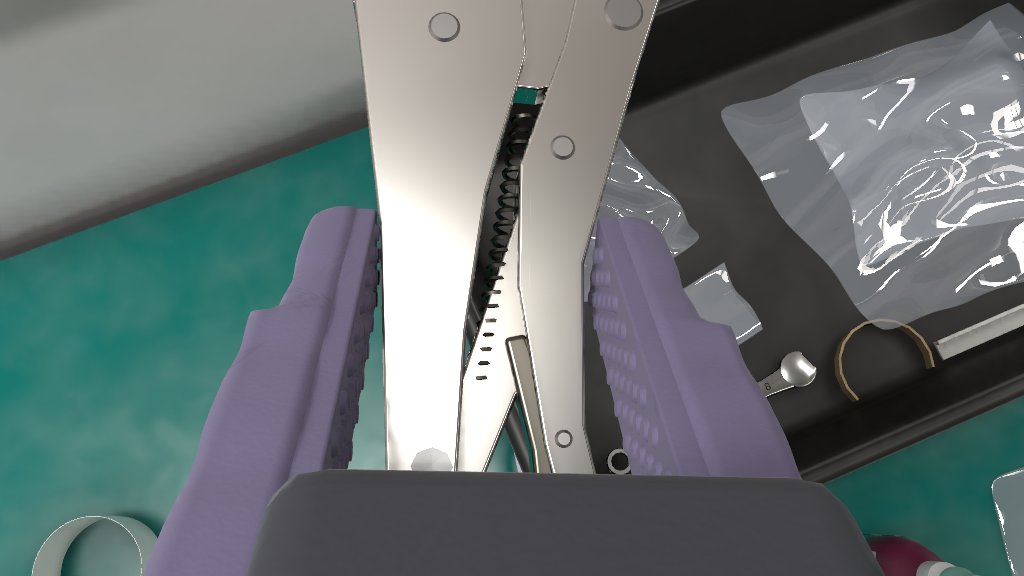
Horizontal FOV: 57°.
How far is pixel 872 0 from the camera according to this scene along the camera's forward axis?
51.9 cm

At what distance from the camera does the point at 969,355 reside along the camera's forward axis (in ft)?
1.584

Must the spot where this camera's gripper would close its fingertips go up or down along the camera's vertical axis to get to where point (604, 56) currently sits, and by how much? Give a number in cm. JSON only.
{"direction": "up", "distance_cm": 3.5}

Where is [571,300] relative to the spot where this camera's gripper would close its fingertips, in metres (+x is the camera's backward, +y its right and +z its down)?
(0.008, 0.015, 0.008)

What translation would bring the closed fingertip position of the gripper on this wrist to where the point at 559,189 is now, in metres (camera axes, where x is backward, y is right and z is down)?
(0.005, 0.013, -0.011)

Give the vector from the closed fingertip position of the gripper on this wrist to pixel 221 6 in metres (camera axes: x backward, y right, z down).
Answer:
(-0.228, -0.117, -0.112)

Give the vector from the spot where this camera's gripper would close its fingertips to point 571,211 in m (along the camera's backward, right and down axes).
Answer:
(0.005, 0.015, -0.007)

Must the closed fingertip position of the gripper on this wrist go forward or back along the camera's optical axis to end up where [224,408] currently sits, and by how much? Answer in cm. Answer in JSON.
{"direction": "back", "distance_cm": 6.1}

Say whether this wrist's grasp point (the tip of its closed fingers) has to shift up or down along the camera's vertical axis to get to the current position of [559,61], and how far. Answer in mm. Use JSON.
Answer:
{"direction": "up", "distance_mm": 34}

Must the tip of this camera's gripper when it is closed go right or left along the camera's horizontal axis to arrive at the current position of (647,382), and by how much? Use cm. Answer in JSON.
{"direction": "right", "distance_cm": 2.2}

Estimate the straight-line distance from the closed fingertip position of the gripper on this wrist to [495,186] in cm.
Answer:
34.6

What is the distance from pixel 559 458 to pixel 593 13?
0.259 ft

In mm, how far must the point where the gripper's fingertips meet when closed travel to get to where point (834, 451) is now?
288

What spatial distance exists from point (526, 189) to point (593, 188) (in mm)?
12

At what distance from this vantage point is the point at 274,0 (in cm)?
40.6

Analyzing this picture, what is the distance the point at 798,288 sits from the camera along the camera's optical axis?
495 millimetres

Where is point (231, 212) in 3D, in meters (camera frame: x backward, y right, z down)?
(-0.513, -0.152, -0.041)

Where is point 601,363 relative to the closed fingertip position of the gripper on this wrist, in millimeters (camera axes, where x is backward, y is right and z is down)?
(-319, 51, 45)

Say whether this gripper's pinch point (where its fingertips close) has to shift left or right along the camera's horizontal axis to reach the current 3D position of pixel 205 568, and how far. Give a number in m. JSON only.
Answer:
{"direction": "left", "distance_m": 0.023}
